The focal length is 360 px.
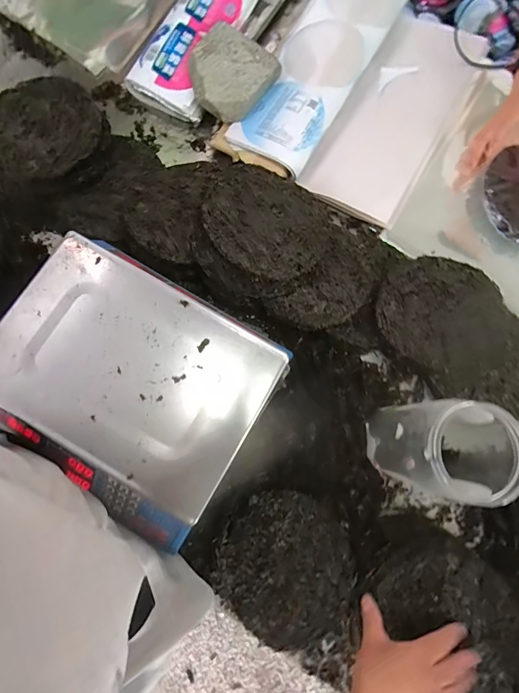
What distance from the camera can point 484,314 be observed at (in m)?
0.577

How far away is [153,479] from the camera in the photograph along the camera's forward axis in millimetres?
411

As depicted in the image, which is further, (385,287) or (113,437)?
(385,287)

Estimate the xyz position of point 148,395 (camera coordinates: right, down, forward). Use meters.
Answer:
(-0.132, 0.058, 0.426)

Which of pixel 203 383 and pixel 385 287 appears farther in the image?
pixel 385 287

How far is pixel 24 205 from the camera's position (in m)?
0.637

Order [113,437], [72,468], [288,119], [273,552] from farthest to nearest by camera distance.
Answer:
[288,119] → [273,552] → [72,468] → [113,437]

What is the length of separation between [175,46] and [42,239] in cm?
45.3

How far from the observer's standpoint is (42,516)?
292 mm

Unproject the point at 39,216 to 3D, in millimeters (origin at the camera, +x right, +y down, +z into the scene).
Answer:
(-394, -233, 639)

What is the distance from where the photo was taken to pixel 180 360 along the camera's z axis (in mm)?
433

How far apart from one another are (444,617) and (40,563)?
1.488 feet

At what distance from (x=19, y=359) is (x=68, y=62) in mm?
718

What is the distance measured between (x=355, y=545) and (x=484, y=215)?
0.620 meters

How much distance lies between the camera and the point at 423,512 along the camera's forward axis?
0.587 metres

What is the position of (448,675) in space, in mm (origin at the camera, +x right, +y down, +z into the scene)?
(203, 352, 382)

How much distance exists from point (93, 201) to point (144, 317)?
0.307m

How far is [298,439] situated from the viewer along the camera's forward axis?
56.9 centimetres

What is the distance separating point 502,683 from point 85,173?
2.989 feet

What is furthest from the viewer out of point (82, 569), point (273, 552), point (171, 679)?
point (171, 679)

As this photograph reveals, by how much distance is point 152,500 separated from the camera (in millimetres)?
418

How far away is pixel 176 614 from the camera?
0.421 metres

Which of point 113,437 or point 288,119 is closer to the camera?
point 113,437
